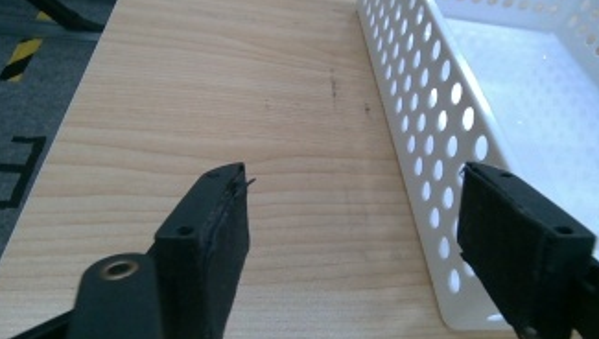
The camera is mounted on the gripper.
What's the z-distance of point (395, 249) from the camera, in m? 0.192 meters
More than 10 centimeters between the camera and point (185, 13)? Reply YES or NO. YES
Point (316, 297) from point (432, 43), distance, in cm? 12.9 centimeters
